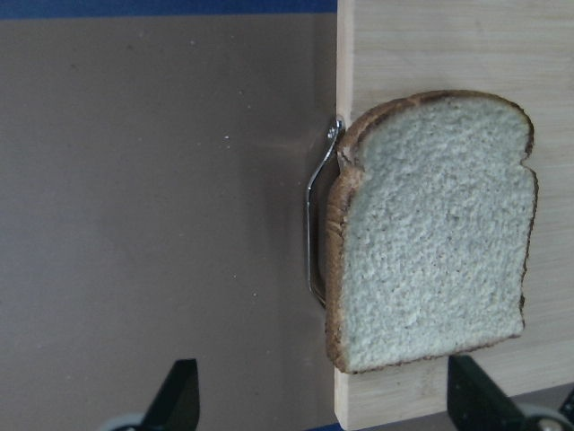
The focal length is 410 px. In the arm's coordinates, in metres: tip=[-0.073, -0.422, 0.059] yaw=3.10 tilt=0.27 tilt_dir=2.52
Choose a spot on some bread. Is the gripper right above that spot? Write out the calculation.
Bread: pixel (431, 210)
Going straight down, the gripper lands at: (284, 297)
Error right in the picture ~ 0.065 m
Error up in the picture ~ 0.051 m
Picture right, in the arm's axes = (cos(yaw), sin(yaw)) = (cos(3.10), sin(3.10)) = (-0.999, 0.042)
Picture up, in the arm's axes = (-sin(yaw), cos(yaw)) = (-0.042, -0.999)
Move = error right * picture right + error up * picture up = 0.065 * (-0.999, 0.042) + 0.051 * (-0.042, -0.999) = (-0.067, -0.048) m
Goal = tip + move = (-0.073, -0.422) + (-0.067, -0.048) = (-0.140, -0.470) m
Length of the move = sqrt((-0.067)**2 + (-0.048)**2) = 0.082 m
Lined up (within 0.02 m)? 0.082 >= 0.02, so no
